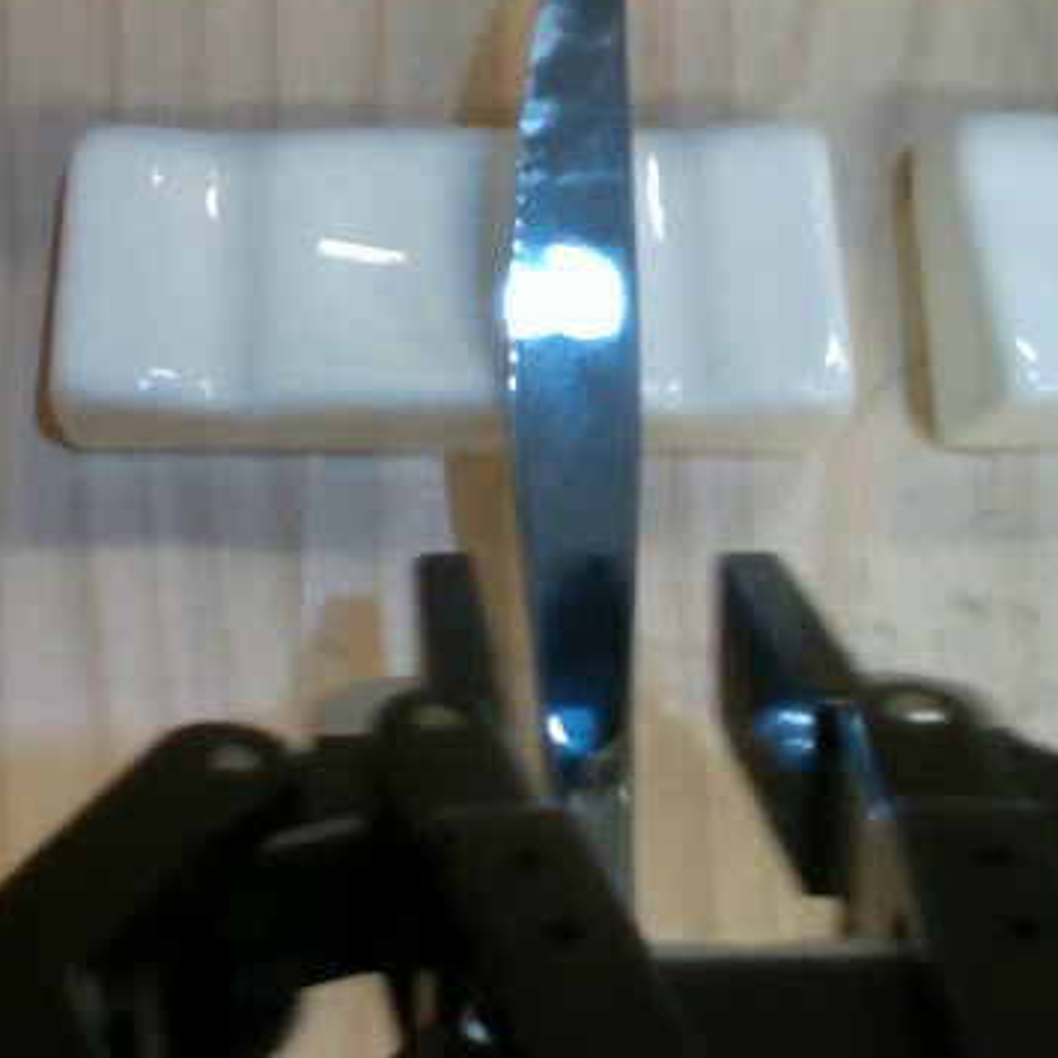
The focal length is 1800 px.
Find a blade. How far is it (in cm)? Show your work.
Position in the image: (570, 296)
Edges: (512, 372), (637, 369)
Size in pixels = sqrt((637 - 512)^2 + (372 - 369)^2) = 125 px
Physical size: about 1.6 cm
Distance = focal length * physical size / size in pixels = 1800 * 1.6 / 125 = 23.0 cm
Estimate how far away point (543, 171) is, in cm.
24.0
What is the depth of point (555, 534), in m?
0.233
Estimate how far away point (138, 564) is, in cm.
25.1
